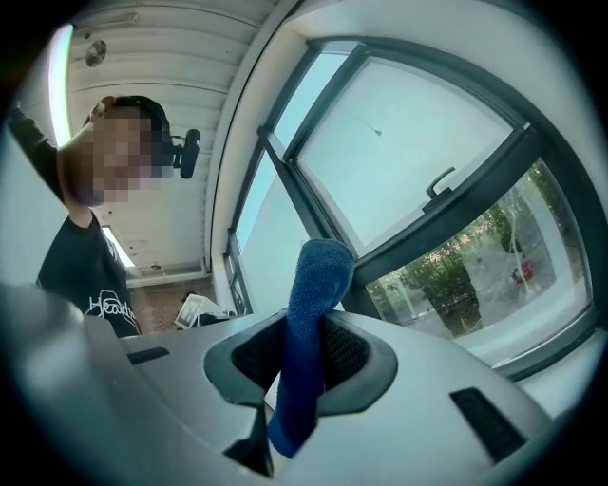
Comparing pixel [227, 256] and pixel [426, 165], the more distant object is pixel [227, 256].
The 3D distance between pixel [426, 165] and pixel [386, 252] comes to 0.357 m.
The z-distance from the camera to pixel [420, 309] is 0.481 m.
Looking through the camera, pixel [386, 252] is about 0.489 m away.
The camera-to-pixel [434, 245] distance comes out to 0.364 m.
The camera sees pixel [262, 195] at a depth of 1.419 m.
